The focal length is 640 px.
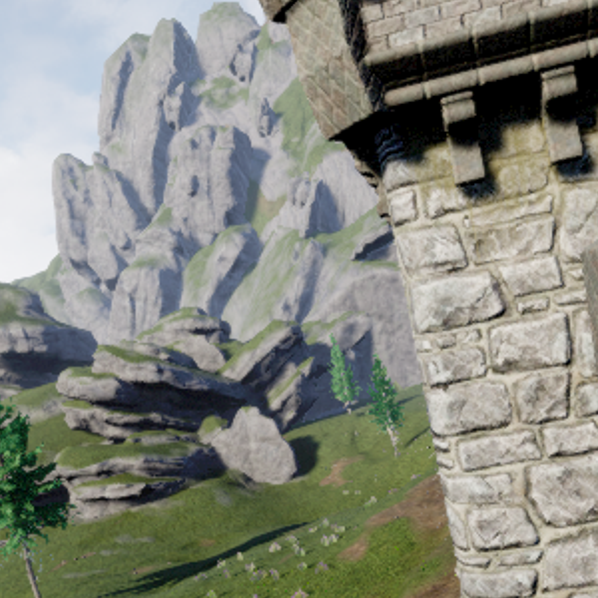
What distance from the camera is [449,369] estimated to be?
7.07 m

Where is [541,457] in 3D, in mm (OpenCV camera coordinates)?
(2772, 1815, 6819)

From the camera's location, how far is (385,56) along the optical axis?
21.8 feet

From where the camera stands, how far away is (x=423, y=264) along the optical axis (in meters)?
7.15

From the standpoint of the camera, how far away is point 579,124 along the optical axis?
6703 mm

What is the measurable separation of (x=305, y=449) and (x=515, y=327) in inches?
2651

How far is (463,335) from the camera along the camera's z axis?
7009mm

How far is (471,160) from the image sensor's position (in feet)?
22.4

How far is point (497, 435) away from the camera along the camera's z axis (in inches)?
273

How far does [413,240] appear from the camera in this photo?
7196 millimetres

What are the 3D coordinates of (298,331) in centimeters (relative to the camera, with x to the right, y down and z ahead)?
(24, 463, 8066)

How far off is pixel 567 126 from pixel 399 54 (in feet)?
6.07

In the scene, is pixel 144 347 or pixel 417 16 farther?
pixel 144 347

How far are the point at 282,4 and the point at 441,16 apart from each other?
172 centimetres

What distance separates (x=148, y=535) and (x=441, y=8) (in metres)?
54.1

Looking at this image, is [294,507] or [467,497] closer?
[467,497]

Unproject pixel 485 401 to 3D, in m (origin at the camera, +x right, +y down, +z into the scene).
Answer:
(2.13, 1.18, 6.96)

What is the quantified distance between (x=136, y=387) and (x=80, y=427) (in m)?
7.29

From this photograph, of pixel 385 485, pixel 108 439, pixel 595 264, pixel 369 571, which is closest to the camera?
pixel 595 264

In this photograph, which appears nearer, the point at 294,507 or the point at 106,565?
the point at 106,565

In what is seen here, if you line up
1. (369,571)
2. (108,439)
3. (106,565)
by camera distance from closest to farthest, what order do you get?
(369,571)
(106,565)
(108,439)

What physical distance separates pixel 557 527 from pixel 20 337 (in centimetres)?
8641

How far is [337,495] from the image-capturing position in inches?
2362
